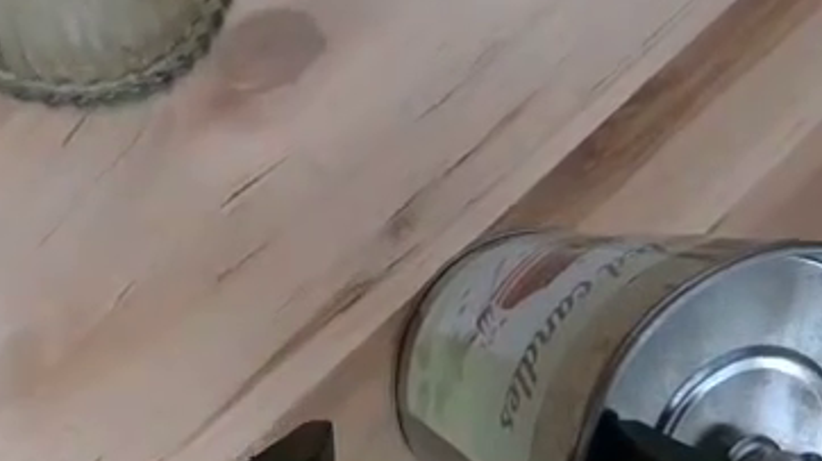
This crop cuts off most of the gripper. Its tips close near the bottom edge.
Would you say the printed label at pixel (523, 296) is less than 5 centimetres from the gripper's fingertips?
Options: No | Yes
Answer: Yes
